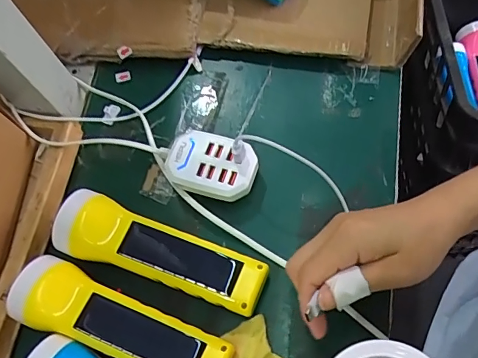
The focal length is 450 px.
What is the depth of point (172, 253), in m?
0.331
